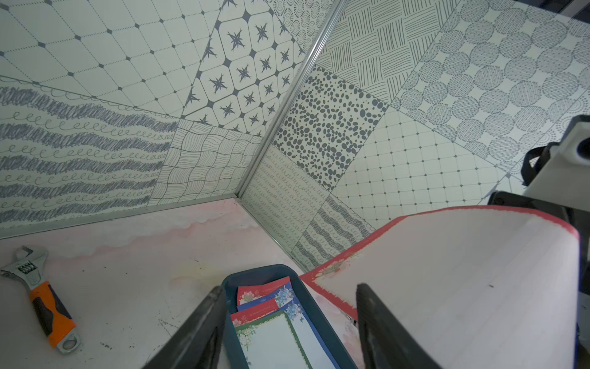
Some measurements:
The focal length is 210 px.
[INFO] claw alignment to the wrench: Left: 34.1 cm / down: 22.9 cm
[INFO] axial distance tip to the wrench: 11.8 cm
